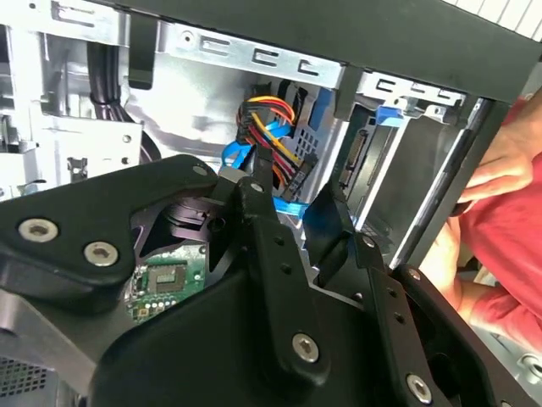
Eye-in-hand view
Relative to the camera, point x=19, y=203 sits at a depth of 2.6 in.
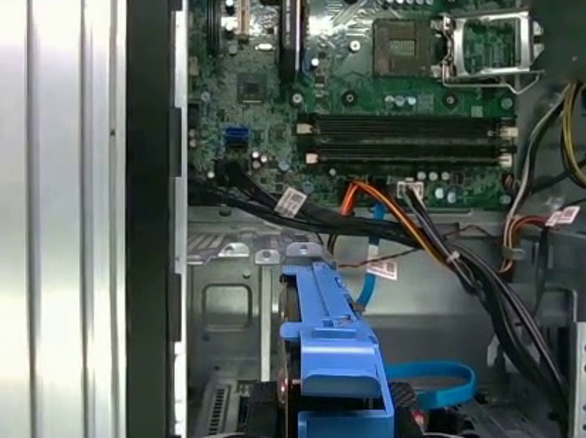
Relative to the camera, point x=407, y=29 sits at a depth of 16.1 in.
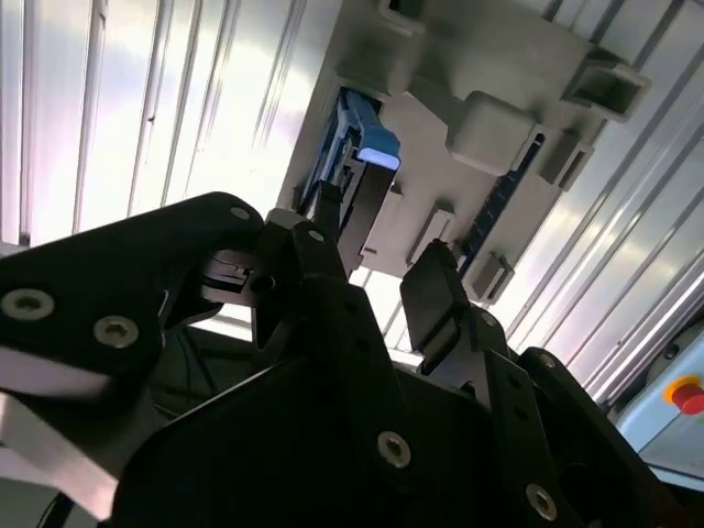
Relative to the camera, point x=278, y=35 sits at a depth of 11.5 in.
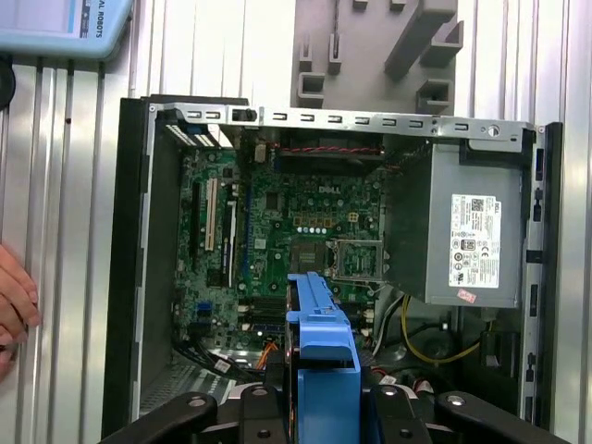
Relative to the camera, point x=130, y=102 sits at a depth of 11.5 in.
